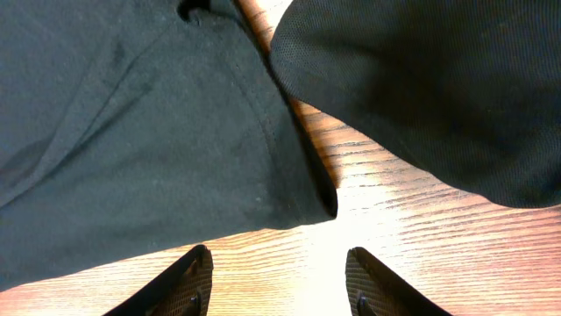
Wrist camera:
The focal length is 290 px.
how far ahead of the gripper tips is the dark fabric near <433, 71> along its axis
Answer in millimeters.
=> 47
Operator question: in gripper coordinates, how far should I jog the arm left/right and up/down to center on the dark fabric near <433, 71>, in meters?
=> right 0.063, up 0.055
